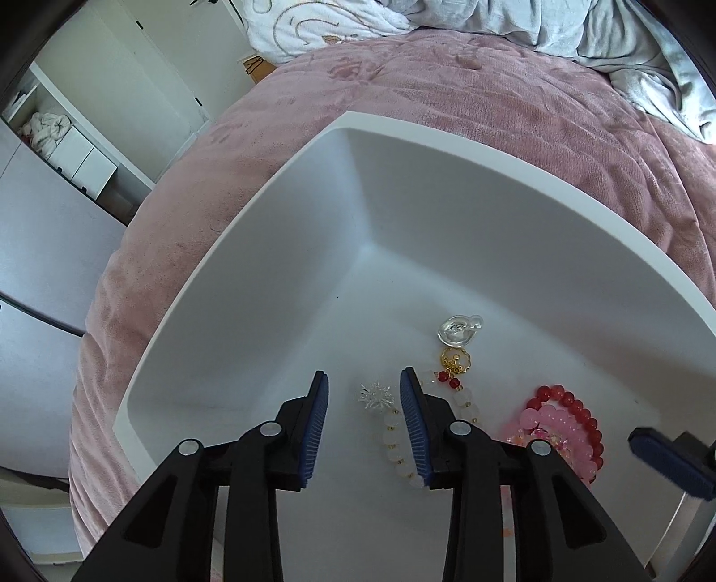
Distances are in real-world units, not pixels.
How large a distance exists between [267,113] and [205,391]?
31.7 cm

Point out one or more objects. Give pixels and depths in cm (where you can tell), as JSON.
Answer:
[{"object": "silver star charm", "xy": [377, 395], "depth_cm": 15.6}, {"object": "clear glass pendant", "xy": [457, 330]}, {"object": "white-bead bracelet", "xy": [394, 440]}, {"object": "white box", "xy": [251, 250], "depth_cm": 10.6}]

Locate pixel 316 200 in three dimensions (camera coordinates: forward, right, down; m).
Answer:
(0.123, -0.021, -0.052)

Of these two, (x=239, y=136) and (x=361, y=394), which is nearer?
(x=361, y=394)

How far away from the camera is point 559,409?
125 mm

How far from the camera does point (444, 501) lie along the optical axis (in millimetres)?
126

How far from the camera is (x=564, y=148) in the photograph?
0.627 feet

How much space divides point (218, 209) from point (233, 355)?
15.9cm

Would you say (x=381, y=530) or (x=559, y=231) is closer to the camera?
(x=559, y=231)

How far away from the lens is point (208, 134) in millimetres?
268

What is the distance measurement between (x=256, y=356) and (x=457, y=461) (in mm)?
115

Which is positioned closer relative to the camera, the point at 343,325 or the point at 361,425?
the point at 361,425

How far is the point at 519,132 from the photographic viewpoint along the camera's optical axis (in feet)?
0.69

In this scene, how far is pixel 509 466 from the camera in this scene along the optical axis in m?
0.06

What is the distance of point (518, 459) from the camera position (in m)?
0.07

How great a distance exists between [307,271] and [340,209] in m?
0.04

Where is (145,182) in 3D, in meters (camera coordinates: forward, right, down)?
(0.970, -1.105, -0.648)

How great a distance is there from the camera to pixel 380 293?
0.18 metres
